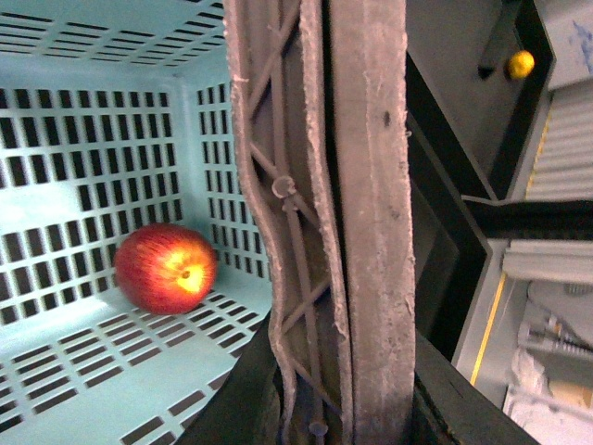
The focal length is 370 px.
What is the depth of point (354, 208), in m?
0.067
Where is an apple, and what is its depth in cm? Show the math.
Pixel: (165, 261)
Edge pixels: (115, 268), (216, 268)
Size in pixels = 216 - 115 = 101 px
Real size ≈ 8.0 cm
Distance = focal length · real size / size in pixels = 370 · 8.0 / 101 = 29.3 cm
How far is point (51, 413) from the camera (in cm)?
22.8
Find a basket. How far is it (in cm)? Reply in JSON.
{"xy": [116, 133], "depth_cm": 29.9}
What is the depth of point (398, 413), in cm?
7.0
